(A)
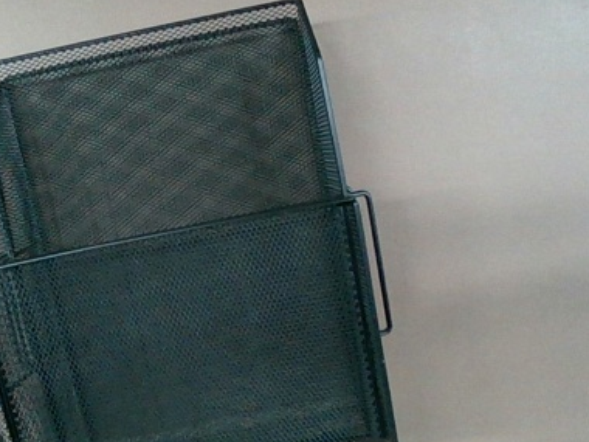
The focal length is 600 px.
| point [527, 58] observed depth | 500 millimeters |
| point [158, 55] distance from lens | 475 millimeters |
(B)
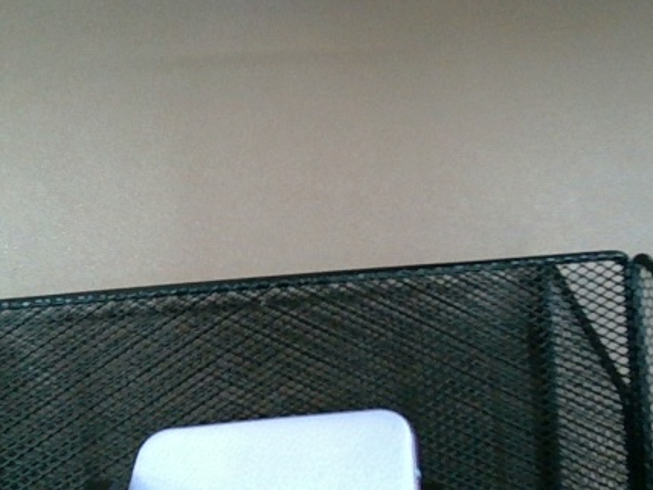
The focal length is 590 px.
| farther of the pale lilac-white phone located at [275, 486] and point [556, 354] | point [556, 354] |
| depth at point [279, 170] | 250 millimeters |
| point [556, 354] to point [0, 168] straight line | 246 millimeters |
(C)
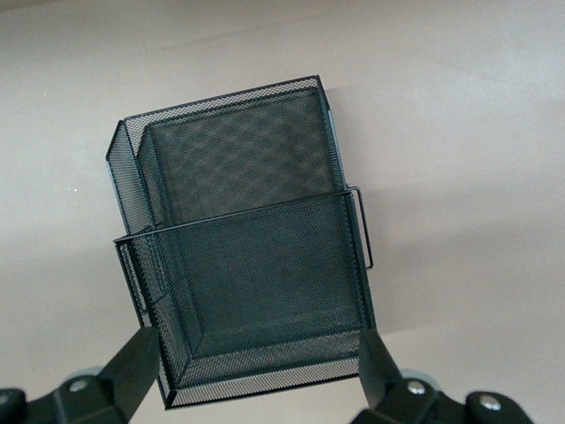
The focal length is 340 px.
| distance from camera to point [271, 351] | 446 millimeters |
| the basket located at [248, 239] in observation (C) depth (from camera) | 497 millimeters |
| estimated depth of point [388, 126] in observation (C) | 473 millimeters |
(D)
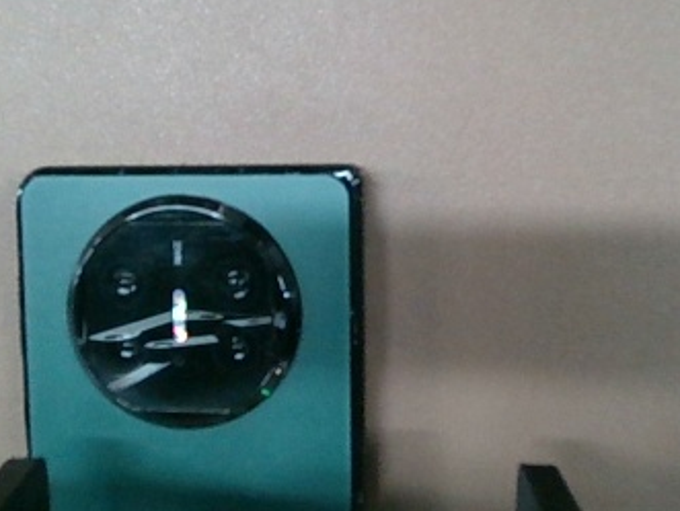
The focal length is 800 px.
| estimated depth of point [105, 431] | 169 millimeters |
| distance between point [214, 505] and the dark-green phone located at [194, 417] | 20 millimeters |
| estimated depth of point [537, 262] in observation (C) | 495 millimeters |
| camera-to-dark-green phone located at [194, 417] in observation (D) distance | 165 millimeters |
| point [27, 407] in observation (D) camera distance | 170 millimeters |
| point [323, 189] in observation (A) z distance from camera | 498 millimeters |
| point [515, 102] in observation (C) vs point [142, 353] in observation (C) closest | point [142, 353] in observation (C) |
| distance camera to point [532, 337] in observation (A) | 527 millimeters |
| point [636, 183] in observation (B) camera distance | 268 millimeters |
